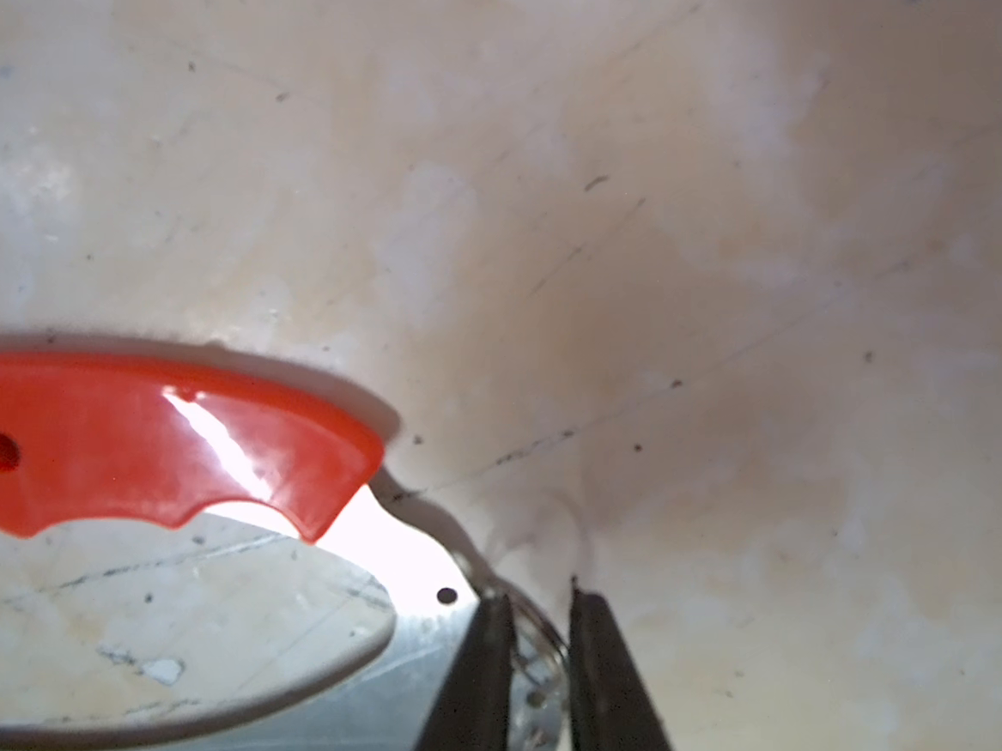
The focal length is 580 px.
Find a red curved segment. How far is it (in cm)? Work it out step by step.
Position in the image: (20, 445)
Endpoints: (34, 353), (43, 528)
Size in pixels = √((43 - 34)² + (528 - 353)²) = 175 px
True size ≈ 2.8 cm
Depth = focal length · true size / size in pixels = 580 · 2.8 / 175 = 9.3 cm
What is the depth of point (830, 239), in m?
0.10
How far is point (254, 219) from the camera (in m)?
0.09
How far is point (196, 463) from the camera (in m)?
0.09
